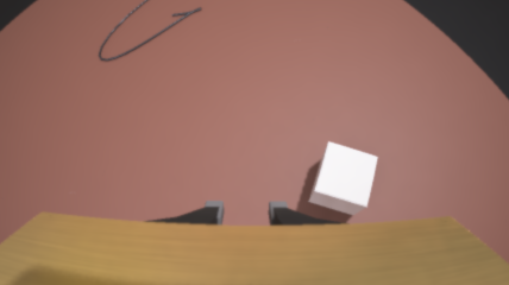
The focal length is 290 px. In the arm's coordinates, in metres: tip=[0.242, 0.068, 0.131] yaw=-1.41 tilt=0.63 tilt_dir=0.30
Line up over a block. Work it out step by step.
Block: pixel (344, 179)
Spot straight below the gripper: (262, 236)
Gap right in the picture ≈ 0.076 m
Gap up in the picture ≈ 0.045 m
Picture right, in the arm's axes = (cos(yaw), sin(yaw)) = (cos(-1.41), sin(-1.41)) = (0.160, -0.987)
Picture up, in the arm's axes = (-sin(yaw), cos(yaw)) = (0.987, 0.160)
Move = gap right · picture right + gap up · picture up = 0.076 · (0.160, -0.987) + 0.045 · (0.987, 0.160) = (0.057, -0.068) m
Goal = tip + move = (0.242, 0.068) + (0.057, -0.068) = (0.299, 0.000) m
Length of the move = √(0.057² + (-0.068)²) = 0.089 m
Already lined up (within 0.02 m)? 0.089 ≥ 0.02, so no
